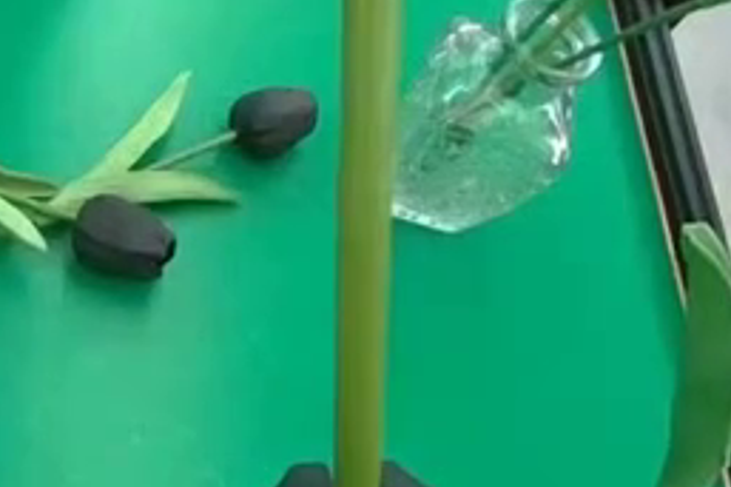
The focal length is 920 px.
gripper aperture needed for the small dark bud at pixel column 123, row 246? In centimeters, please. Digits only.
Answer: 4.5
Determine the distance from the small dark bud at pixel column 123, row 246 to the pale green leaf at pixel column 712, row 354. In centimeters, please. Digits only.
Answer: 25.9
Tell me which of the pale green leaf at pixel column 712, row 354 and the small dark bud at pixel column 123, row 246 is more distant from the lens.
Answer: small dark bud
